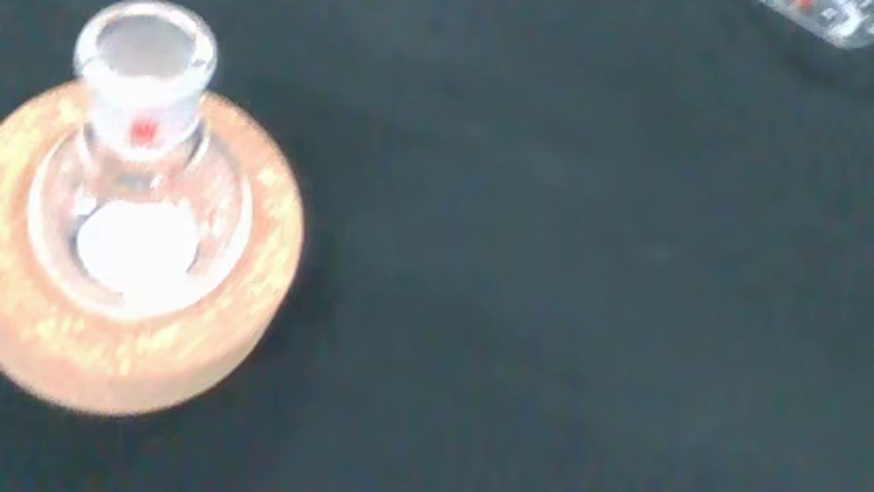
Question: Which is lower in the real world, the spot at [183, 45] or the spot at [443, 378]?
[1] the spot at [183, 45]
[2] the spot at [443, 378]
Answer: 2

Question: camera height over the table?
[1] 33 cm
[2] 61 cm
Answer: 1

